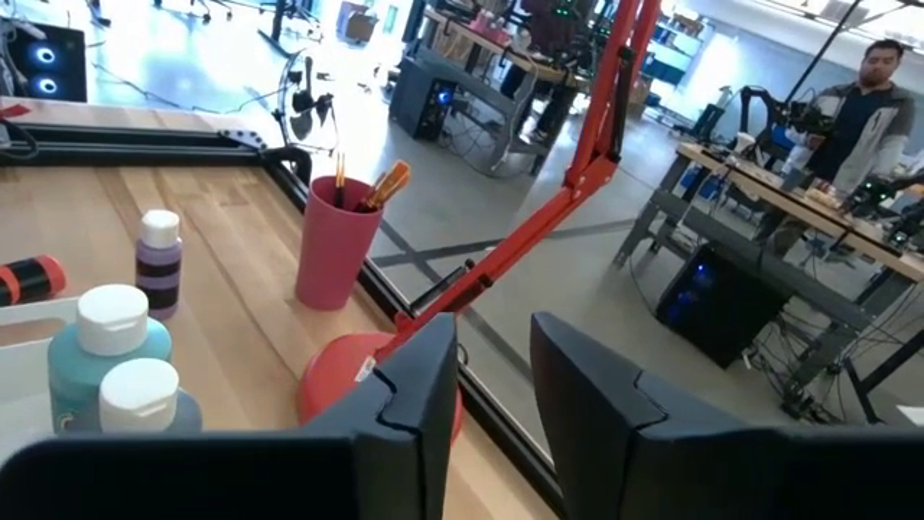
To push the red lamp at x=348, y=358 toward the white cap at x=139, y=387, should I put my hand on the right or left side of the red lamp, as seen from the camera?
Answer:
right
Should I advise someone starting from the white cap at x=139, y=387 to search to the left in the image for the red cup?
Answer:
no
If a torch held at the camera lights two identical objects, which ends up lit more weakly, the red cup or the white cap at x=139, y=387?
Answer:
the red cup
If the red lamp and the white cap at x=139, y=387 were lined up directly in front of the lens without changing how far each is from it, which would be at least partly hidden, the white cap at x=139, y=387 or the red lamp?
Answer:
the red lamp
